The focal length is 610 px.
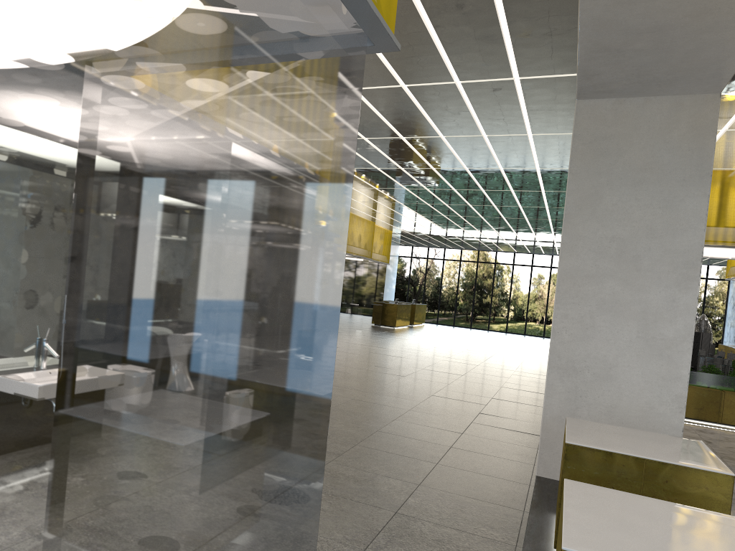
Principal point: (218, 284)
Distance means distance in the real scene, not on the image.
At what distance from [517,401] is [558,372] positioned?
6986 millimetres

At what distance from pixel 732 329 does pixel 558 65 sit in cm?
3831

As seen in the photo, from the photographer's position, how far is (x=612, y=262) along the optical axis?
8.37 meters

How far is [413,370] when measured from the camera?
1885cm

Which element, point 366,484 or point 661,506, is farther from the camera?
point 366,484

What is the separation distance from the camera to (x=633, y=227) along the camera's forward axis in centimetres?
826

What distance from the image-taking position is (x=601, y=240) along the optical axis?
844 cm

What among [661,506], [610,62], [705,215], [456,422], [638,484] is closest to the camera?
[661,506]

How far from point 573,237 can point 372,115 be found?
16.5 ft

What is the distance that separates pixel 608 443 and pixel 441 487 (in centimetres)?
228

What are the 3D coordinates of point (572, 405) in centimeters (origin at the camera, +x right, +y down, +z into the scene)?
(494, 169, 856)

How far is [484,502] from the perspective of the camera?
24.2 ft

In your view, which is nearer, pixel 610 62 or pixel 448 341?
pixel 610 62

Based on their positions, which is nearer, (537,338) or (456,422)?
(456,422)

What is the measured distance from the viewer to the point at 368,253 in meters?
32.6

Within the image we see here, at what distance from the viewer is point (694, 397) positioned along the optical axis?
14.4 m

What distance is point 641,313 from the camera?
26.9ft

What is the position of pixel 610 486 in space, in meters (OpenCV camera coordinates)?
(3.66, 1.89, 5.74)

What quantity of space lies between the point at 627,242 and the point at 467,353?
1891cm

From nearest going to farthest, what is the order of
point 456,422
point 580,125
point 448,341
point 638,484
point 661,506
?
point 661,506, point 638,484, point 580,125, point 456,422, point 448,341

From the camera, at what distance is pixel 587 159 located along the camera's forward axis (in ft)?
28.0

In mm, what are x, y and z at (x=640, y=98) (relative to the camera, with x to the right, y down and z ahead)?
(5703, -2513, 8266)

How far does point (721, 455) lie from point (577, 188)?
21.9 feet
